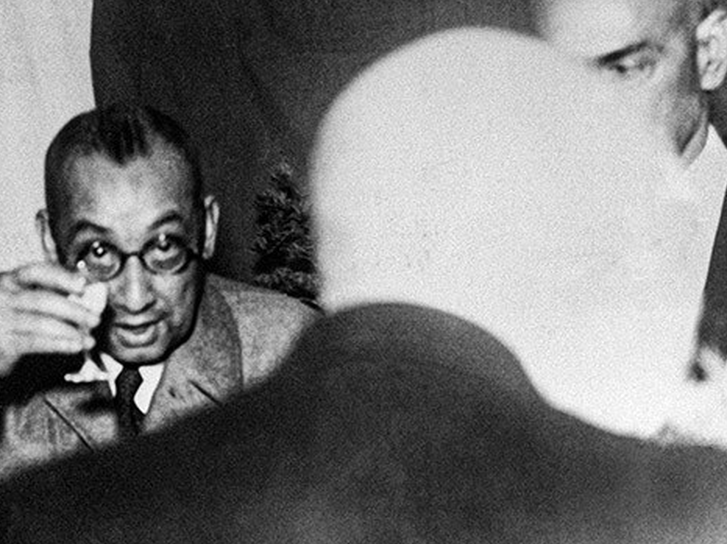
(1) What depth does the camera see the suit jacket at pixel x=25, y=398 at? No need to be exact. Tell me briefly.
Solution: Somewhere near 2.2 meters.
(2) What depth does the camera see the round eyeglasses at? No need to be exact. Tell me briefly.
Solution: Somewhere near 2.2 meters.
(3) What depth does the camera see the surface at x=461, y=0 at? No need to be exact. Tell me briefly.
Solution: Somewhere near 2.3 meters.
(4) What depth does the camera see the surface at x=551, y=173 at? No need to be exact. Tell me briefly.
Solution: Somewhere near 2.2 meters.
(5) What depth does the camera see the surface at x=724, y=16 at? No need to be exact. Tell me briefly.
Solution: Somewhere near 2.2 meters.
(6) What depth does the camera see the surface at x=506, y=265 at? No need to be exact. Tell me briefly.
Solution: Somewhere near 2.1 meters.
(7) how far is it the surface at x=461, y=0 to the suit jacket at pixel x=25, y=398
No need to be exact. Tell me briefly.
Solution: 0.6 meters
